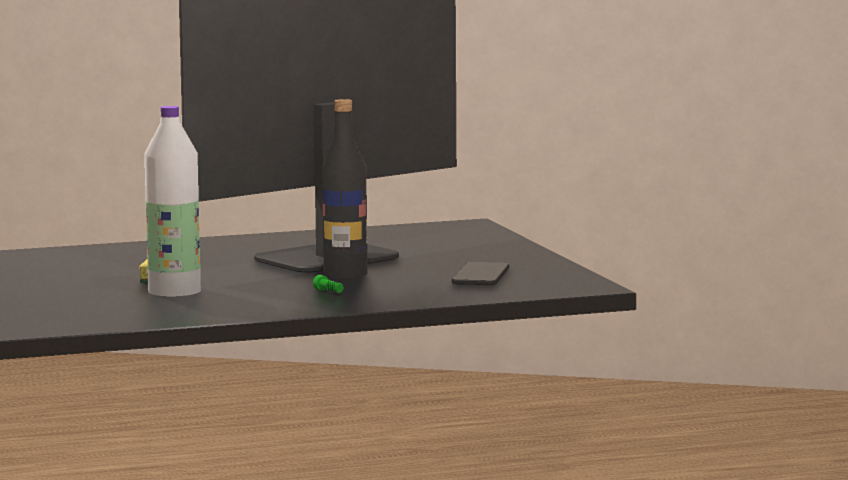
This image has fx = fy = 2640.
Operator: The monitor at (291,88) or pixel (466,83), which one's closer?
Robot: The monitor at (291,88).
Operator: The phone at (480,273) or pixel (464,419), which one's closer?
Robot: The phone at (480,273).
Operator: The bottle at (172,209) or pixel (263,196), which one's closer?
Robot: The bottle at (172,209).
